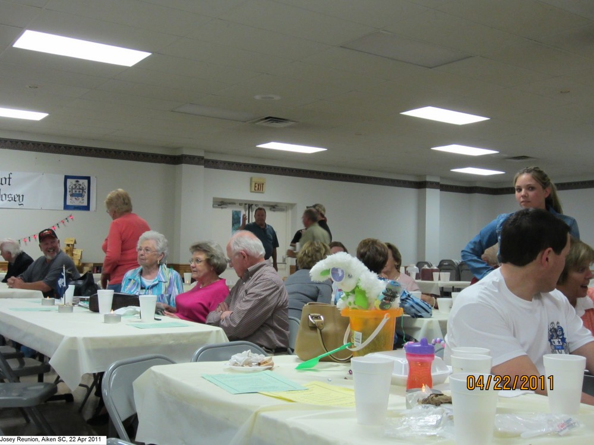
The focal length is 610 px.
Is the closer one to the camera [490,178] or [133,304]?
[133,304]

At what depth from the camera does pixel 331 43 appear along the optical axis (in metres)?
5.23

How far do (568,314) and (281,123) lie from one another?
22.0 feet

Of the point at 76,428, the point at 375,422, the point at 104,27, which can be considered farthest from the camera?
the point at 104,27

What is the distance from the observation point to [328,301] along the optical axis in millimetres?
4473

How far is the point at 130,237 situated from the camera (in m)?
5.51

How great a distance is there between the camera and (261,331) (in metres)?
3.49

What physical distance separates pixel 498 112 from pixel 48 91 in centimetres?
543

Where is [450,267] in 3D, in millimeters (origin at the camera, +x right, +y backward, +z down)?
(2910, -11609, 850)

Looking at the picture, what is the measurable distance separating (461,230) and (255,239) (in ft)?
41.4

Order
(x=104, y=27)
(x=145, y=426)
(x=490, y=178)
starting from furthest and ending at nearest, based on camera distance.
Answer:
(x=490, y=178) → (x=104, y=27) → (x=145, y=426)

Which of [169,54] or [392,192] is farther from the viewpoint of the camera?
[392,192]

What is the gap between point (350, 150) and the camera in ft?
35.8

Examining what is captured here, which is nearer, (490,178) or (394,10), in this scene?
(394,10)

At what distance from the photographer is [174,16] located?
4691 mm

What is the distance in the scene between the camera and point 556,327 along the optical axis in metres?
2.07

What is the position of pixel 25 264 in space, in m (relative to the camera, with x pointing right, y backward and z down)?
(-3.10, -6.98, 0.48)

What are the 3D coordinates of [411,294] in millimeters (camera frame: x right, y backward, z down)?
(837, -4461, 526)

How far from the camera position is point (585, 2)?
4297mm

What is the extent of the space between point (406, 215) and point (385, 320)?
1265 cm

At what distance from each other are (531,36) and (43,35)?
4069 mm

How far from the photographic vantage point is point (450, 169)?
13.3 m

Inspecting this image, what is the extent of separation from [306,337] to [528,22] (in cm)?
363
